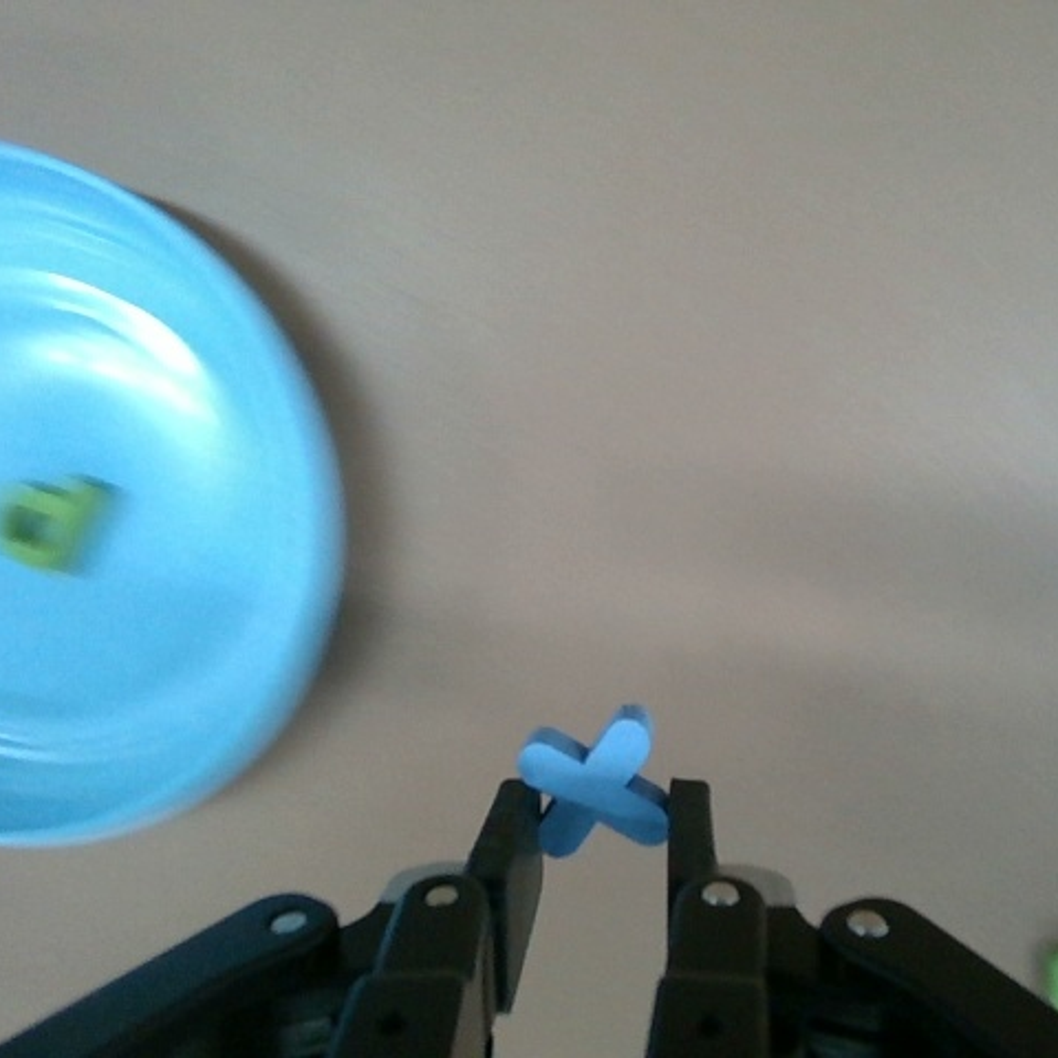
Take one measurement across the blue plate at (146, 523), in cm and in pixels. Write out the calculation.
Real size ≈ 17.8 cm
Edges: (142, 201), (142, 823)
Apparent size = 823 - 201 = 622 px
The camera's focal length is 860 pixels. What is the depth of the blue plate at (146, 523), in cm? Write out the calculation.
Depth = focal length × real size / apparent size = 860 × 17.8 / 622 = 24.6 cm
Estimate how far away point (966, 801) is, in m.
0.28
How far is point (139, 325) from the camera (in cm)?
25.0
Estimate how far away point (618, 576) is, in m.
0.27
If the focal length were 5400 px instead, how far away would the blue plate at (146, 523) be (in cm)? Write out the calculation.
Depth = focal length × real size / apparent size = 5400 × 17.8 / 622 = 154.5 cm
